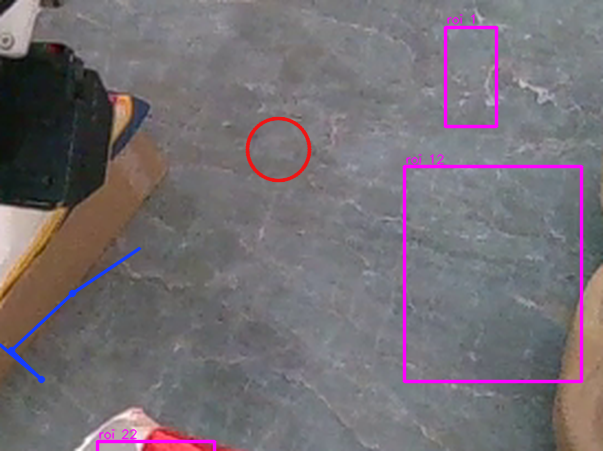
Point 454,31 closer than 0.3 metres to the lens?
No.
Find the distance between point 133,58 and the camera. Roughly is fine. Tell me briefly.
Approximately 0.54 metres.
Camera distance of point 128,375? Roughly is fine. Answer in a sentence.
The camera is 0.45 metres from point 128,375.
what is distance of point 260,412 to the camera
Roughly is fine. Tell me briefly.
0.43 metres from the camera.
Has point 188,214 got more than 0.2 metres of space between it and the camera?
Yes.
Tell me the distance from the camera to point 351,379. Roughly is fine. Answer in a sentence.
The depth is 0.43 metres.
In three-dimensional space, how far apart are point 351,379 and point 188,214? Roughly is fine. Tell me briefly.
approx 0.13 metres
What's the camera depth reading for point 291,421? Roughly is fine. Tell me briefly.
Depth: 0.42 metres.
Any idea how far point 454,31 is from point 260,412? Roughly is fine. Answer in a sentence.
My estimate is 0.24 metres.
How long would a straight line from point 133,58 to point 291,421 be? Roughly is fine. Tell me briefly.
approx 0.25 metres
